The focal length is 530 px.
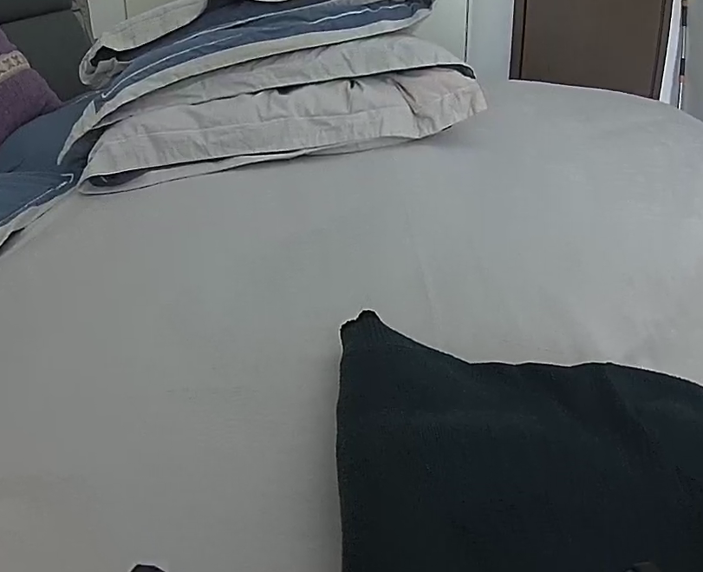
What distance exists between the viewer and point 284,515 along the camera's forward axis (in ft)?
1.00

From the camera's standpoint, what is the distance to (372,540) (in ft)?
0.77

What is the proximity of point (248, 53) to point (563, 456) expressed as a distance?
2.937 feet

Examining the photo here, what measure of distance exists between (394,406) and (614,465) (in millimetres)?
136

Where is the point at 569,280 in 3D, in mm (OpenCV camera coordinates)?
(229, -13, 532)

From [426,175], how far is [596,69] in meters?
3.40

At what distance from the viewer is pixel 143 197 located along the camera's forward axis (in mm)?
840

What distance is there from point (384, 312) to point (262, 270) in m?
0.17

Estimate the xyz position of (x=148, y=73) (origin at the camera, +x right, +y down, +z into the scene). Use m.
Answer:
(-0.386, -0.426, 0.919)

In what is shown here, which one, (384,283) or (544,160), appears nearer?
(384,283)

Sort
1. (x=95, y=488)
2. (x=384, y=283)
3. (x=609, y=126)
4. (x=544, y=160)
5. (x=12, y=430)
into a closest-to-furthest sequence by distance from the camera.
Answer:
(x=95, y=488) < (x=12, y=430) < (x=384, y=283) < (x=544, y=160) < (x=609, y=126)

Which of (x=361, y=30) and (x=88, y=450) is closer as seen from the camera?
(x=88, y=450)

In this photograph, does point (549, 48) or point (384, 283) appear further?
point (549, 48)

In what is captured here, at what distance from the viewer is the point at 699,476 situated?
24.4cm

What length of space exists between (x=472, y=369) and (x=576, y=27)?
12.432 ft

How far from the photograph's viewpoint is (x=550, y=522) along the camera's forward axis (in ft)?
0.77

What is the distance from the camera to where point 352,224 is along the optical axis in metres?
0.67

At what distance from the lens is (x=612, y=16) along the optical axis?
3.14 metres

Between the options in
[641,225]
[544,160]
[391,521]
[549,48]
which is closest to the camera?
[391,521]

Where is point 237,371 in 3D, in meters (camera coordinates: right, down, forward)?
(-0.096, 0.069, 0.435)

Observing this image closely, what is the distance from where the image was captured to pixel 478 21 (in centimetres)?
313.5

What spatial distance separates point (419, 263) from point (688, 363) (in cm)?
29.3

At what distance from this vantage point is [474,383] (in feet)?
1.11
